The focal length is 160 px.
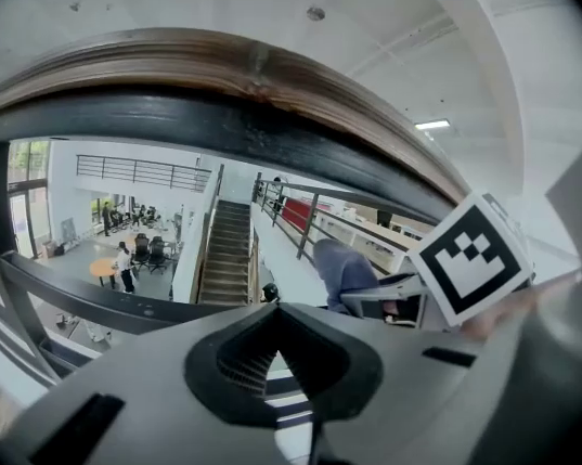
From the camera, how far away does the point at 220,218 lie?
5013 millimetres

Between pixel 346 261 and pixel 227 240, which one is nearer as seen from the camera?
pixel 346 261

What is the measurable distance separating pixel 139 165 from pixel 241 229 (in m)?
4.533

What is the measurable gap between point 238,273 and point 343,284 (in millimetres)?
4394

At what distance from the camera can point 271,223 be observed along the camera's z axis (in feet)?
11.398

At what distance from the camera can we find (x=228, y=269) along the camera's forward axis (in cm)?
415.4

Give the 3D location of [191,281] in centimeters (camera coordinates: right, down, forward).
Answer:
(-195.2, 100.0, 284.9)

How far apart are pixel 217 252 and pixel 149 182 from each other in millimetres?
3763

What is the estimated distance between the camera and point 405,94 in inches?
89.99

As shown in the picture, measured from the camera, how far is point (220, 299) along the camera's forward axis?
3.613 meters

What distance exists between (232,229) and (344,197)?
4.281 meters

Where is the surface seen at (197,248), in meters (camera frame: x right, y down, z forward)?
(-2.077, 0.391, 3.320)

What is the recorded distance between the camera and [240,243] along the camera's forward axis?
4774 millimetres

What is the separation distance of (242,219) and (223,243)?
114.5 centimetres

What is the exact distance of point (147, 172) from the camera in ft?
14.147

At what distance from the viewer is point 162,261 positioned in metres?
4.782

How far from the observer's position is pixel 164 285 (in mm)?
4158

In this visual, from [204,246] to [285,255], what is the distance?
274.8 cm

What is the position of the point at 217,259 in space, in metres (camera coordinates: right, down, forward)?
(-2.001, 0.766, 4.185)
